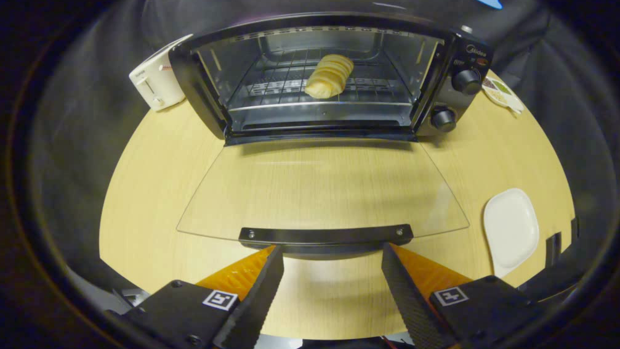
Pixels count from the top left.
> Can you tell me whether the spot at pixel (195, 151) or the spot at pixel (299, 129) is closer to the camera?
spot at pixel (299, 129)
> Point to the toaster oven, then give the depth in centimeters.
(330, 78), 21.1 cm
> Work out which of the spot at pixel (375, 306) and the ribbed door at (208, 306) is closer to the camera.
not in view
